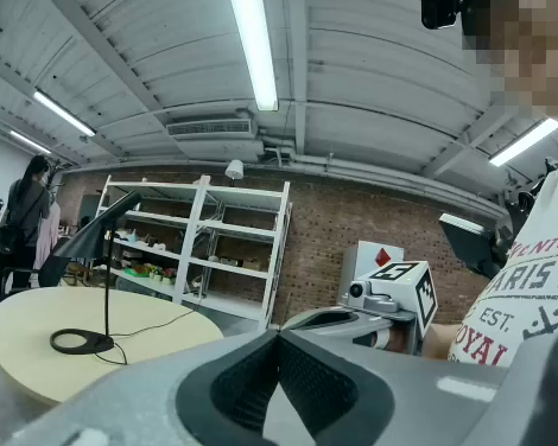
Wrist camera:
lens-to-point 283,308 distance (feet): 7
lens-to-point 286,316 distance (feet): 7
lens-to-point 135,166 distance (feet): 10
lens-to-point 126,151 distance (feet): 11
